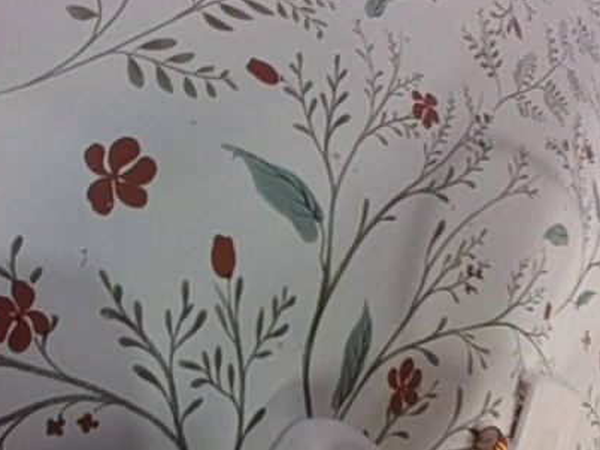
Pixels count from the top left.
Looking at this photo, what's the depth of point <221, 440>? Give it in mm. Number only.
104
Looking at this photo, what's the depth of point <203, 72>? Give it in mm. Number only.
117
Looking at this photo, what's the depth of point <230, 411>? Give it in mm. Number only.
107
